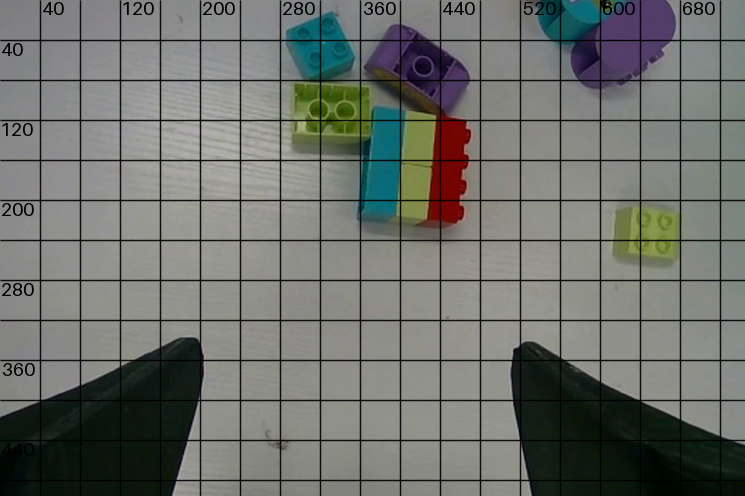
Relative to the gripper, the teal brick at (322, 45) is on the left.
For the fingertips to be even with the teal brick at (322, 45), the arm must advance 23.9 cm.
